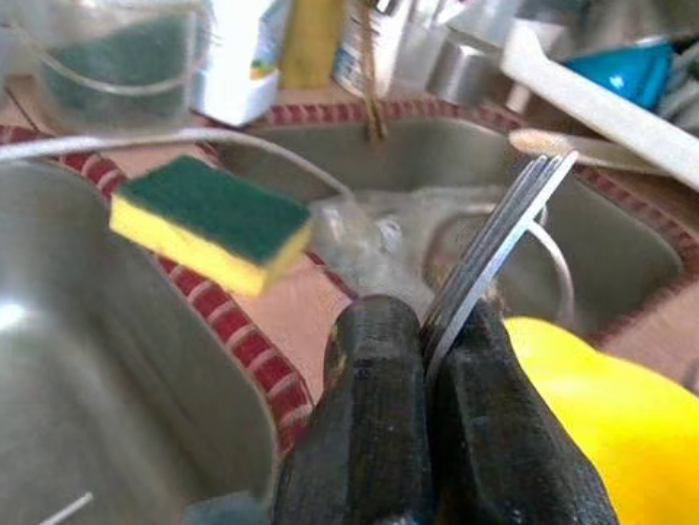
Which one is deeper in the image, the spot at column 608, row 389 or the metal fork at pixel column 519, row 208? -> the spot at column 608, row 389
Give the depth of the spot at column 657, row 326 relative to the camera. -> I'd say 418 mm.
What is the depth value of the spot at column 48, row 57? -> Looks like 367 mm.
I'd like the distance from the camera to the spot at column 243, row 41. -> Around 449 mm.
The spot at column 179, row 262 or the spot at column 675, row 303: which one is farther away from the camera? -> That's the spot at column 675, row 303.
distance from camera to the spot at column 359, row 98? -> It's roughly 623 mm from the lens.
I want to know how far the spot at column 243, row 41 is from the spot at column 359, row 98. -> Around 197 mm, point to point.
